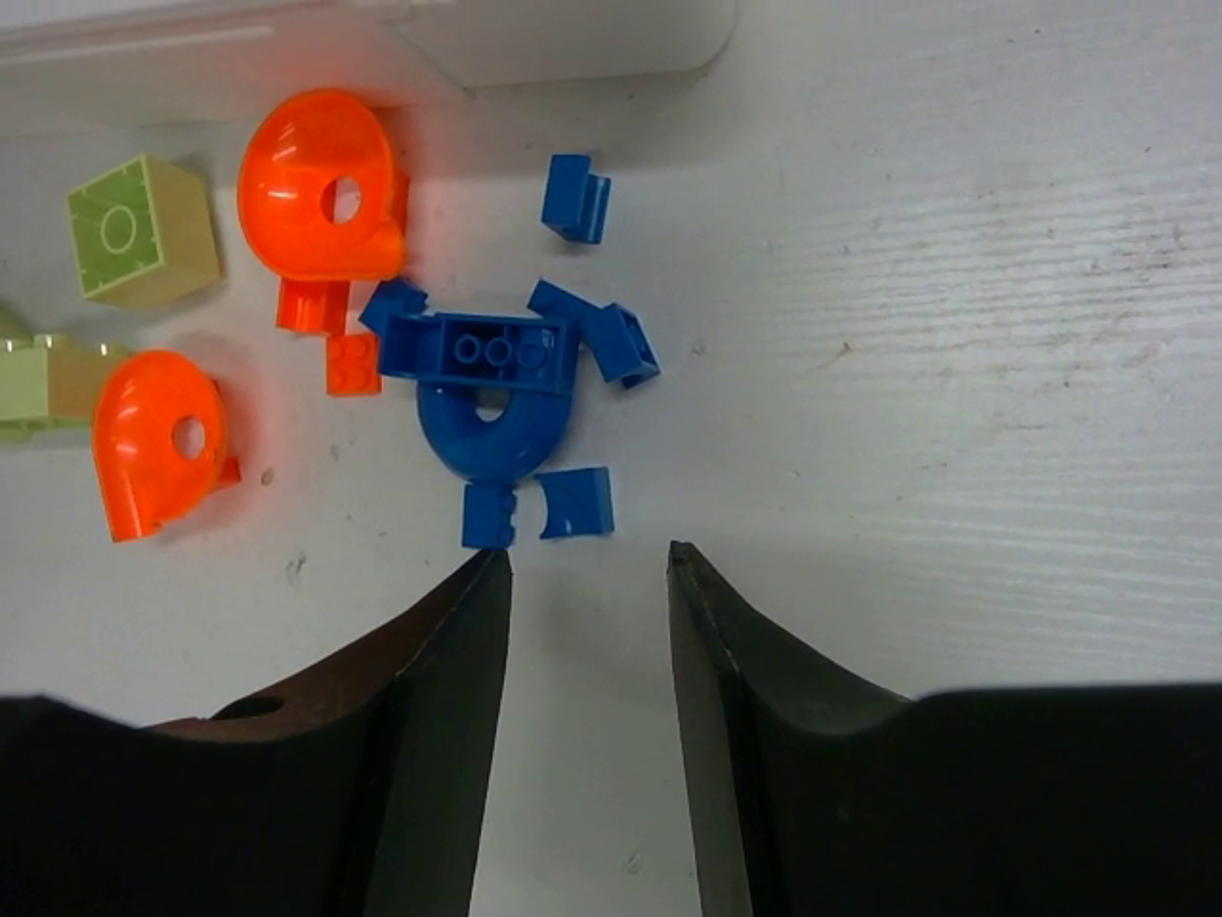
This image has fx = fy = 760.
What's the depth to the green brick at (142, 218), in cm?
20.4
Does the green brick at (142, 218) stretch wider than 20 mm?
yes
